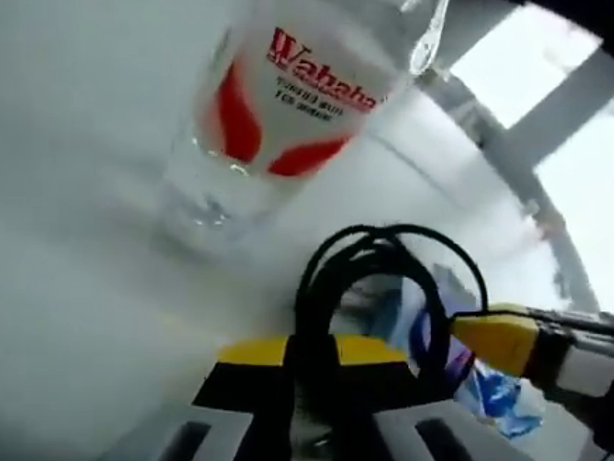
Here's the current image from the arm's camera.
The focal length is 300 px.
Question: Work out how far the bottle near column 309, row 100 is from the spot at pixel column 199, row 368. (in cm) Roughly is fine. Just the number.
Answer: 11

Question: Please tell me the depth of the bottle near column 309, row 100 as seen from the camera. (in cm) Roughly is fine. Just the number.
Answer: 7

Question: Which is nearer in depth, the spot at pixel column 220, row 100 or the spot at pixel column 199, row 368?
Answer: spot at pixel column 220, row 100

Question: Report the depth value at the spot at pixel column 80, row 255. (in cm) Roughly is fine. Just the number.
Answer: 10

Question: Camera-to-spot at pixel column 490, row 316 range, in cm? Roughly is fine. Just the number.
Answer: 13

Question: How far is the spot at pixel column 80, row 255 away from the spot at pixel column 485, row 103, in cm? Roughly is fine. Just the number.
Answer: 390

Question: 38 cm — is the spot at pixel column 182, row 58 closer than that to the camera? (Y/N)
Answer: Y

